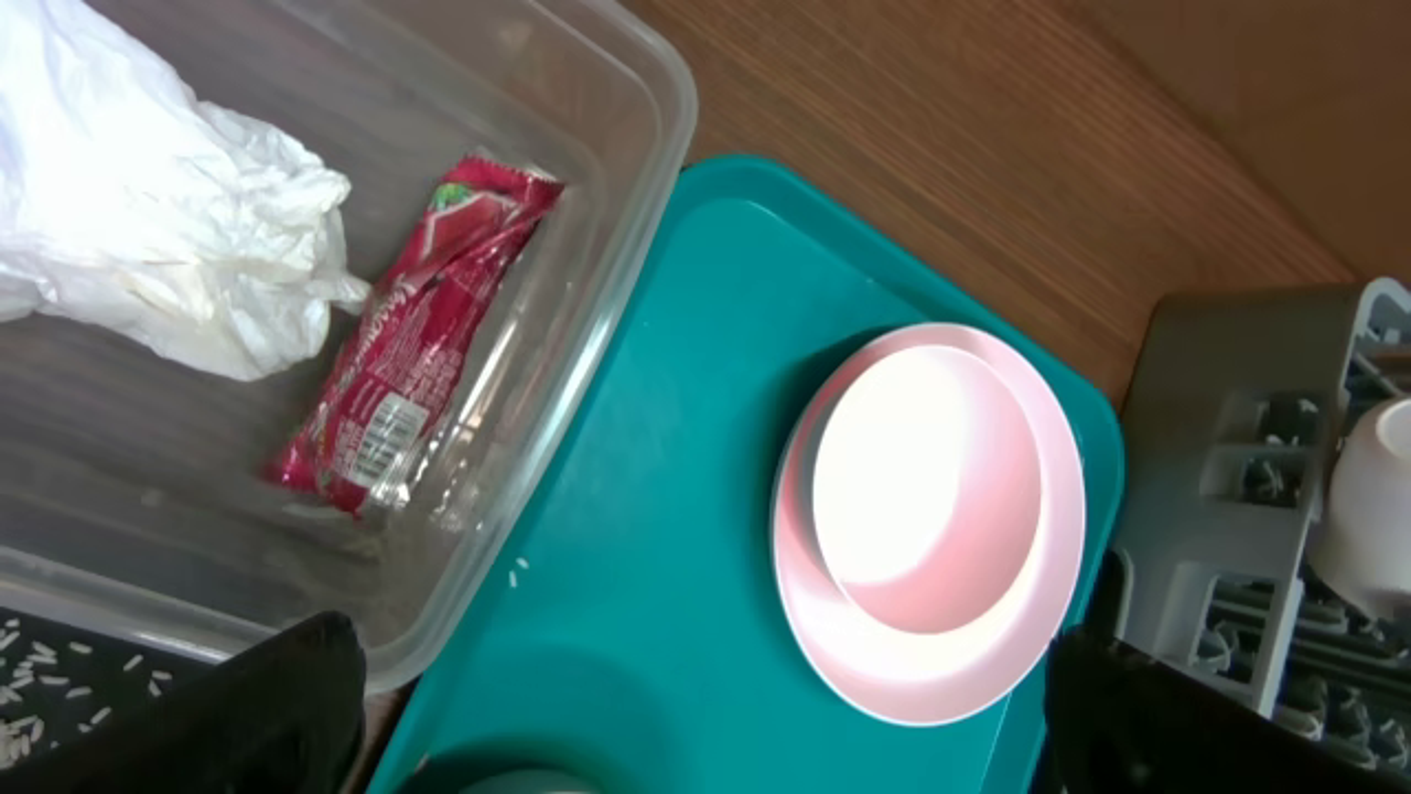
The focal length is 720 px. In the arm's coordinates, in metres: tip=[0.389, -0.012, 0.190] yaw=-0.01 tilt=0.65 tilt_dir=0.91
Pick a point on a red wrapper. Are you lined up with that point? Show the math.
Red wrapper: at (408, 331)
Spot straight below the gripper: (489, 505)
Gap right in the picture ≈ -0.031 m
Gap up in the picture ≈ 0.063 m
Picture right, in the arm's axes = (cos(yaw), sin(yaw)) = (cos(-0.01), sin(-0.01)) = (1.000, -0.010)
Picture up, in the arm's axes = (-sin(yaw), cos(yaw)) = (0.010, 1.000)
Move = gap right × picture right + gap up × picture up = -0.031 × (1.000, -0.010) + 0.063 × (0.010, 1.000) = (-0.030, 0.063) m
Goal = tip + move = (0.389, -0.012) + (-0.030, 0.063) = (0.359, 0.051) m
Distance to move = √((-0.030)² + 0.063²) = 0.070 m
Lined up (within 0.02 m)? 0.070 ≥ 0.02, so no
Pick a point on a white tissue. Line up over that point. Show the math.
White tissue: at (155, 221)
Spot straight below the gripper: (489, 505)
Gap right in the picture ≈ -0.100 m
Gap up in the picture ≈ 0.088 m
Picture right, in the arm's axes = (cos(yaw), sin(yaw)) = (cos(-0.01), sin(-0.01)) = (1.000, -0.010)
Picture up, in the arm's axes = (-sin(yaw), cos(yaw)) = (0.010, 1.000)
Move = gap right × picture right + gap up × picture up = -0.100 × (1.000, -0.010) + 0.088 × (0.010, 1.000) = (-0.099, 0.089) m
Goal = tip + move = (0.389, -0.012) + (-0.099, 0.089) = (0.290, 0.077) m
Distance to move = √((-0.099)² + 0.089²) = 0.133 m
Lined up already (within 0.02 m)? 0.133 ≥ 0.02, so no
